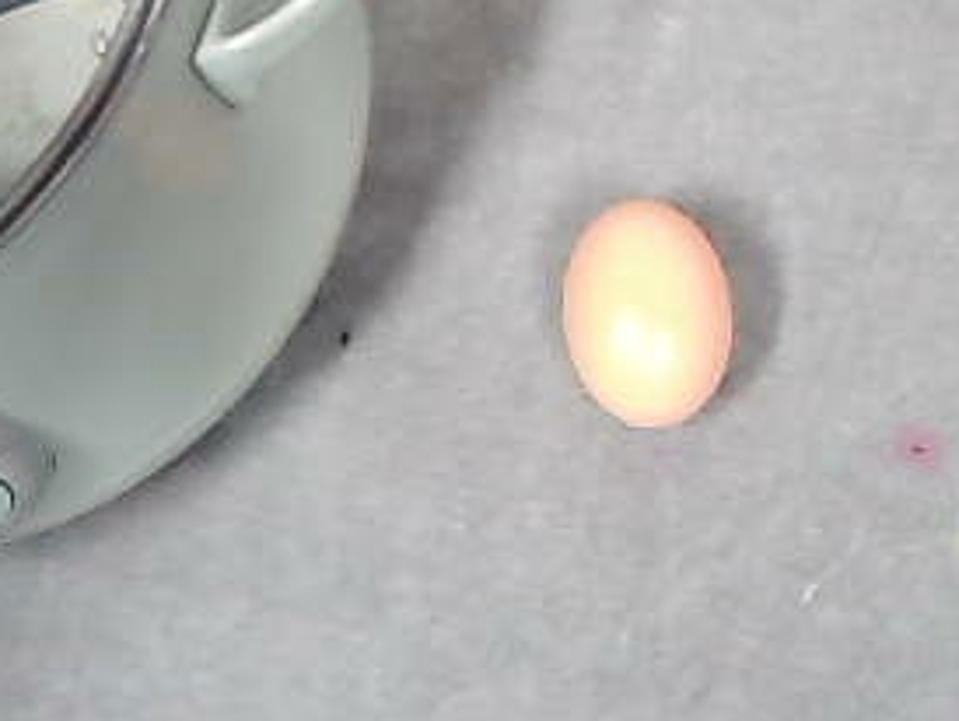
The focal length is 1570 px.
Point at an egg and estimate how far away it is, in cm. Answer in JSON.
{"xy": [645, 281], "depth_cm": 38.9}
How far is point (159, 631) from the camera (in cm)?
42.8
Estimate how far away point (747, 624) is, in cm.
38.5
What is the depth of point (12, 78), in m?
0.48
